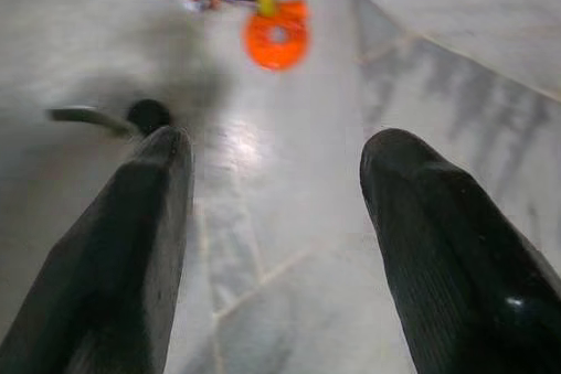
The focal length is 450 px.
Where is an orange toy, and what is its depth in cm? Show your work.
Position in the image: (277, 39)
Endpoints: (245, 36), (307, 34)
Size in the image = √((307 - 245)² + (36 - 34)²) = 62 px
Physical size ≈ 8.7 cm
Distance from the camera = focal length × physical size / size in the image = 450 × 8.7 / 62 = 63.1 cm
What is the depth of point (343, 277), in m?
0.66
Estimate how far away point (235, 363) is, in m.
0.66
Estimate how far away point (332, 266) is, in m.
0.66
